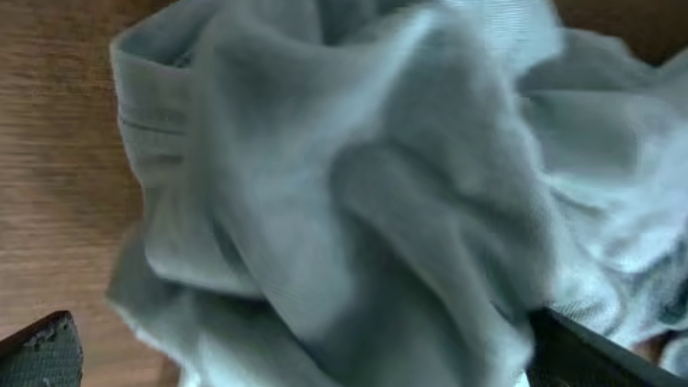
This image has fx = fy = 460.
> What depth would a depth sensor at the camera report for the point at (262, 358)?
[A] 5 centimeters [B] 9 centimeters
[B] 9 centimeters
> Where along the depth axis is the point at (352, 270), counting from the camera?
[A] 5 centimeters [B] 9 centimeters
[B] 9 centimeters
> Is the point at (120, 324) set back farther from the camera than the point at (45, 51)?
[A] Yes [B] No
[A] Yes
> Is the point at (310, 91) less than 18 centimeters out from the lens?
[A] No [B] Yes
[B] Yes
